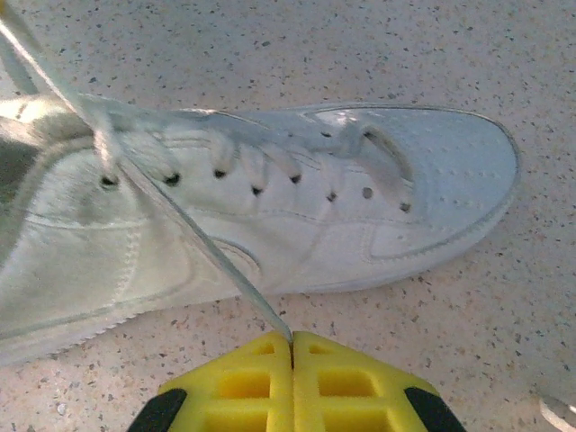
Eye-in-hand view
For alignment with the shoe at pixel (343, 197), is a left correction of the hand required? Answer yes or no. No
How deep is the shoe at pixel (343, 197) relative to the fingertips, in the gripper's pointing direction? 41 millimetres
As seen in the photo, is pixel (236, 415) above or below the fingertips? Below
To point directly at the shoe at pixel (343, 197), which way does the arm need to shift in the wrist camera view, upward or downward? Up
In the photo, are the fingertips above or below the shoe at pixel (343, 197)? Below
